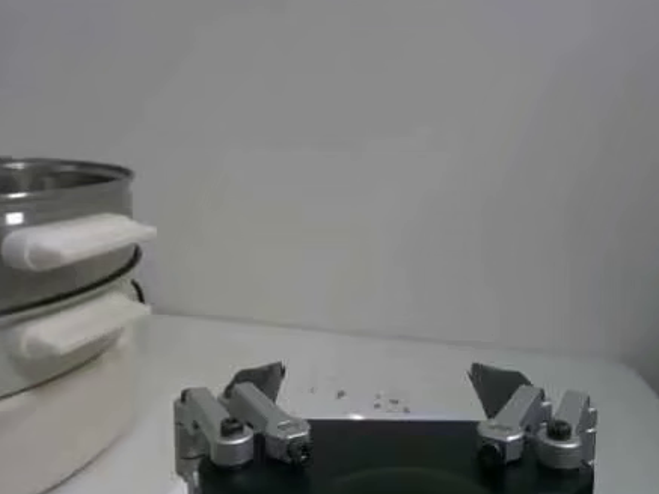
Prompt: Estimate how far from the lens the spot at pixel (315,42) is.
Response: 56.6 cm

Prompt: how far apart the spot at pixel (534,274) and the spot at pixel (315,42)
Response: 36.6 cm

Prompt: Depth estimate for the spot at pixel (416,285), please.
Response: 60.3 cm

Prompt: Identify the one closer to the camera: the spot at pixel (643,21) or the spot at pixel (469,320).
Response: the spot at pixel (643,21)

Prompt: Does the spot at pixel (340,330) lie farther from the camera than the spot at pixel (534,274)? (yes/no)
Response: yes

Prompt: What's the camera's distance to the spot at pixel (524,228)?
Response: 55.1 cm

